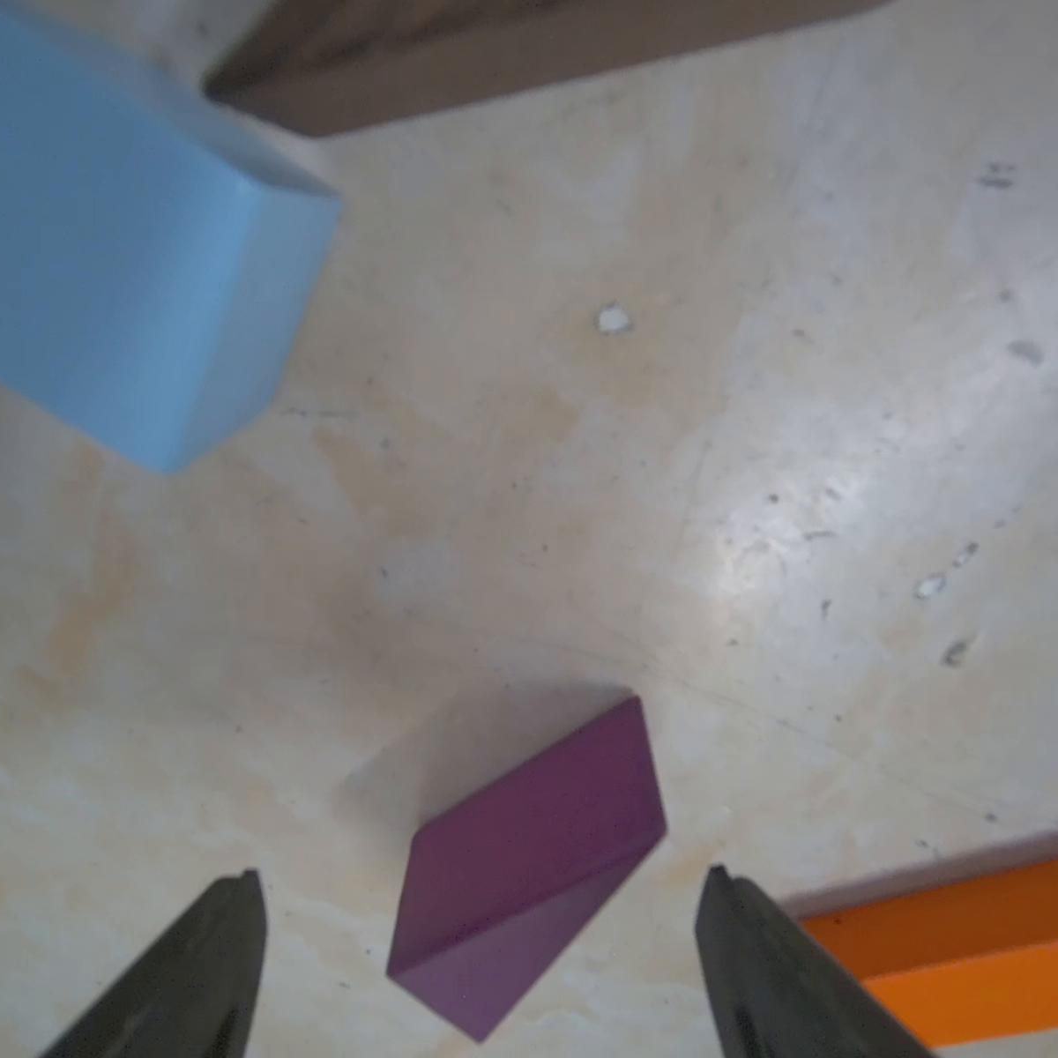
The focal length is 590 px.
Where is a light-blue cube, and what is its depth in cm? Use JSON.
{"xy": [118, 240], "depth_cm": 5.2}
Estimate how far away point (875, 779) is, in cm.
10.7
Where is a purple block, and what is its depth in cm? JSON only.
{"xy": [517, 865], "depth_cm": 9.9}
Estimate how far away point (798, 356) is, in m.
0.077
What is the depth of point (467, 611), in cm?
10.0
